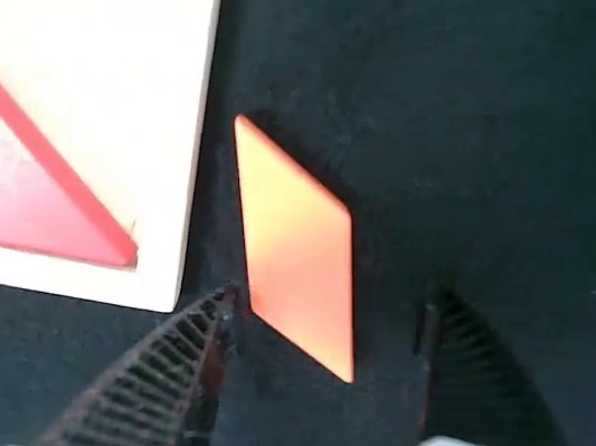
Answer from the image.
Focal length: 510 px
pixel (x=100, y=151) → pixel (x=257, y=310) length (cm): 5.7
pixel (x=100, y=151) distance from viewpoint (cm): 12.2
distance from camera to pixel (x=257, y=310) (cm): 13.6
distance pixel (x=246, y=13) to pixel (x=580, y=421) (cm): 15.0
pixel (x=115, y=183) distance to camera (cm): 12.5
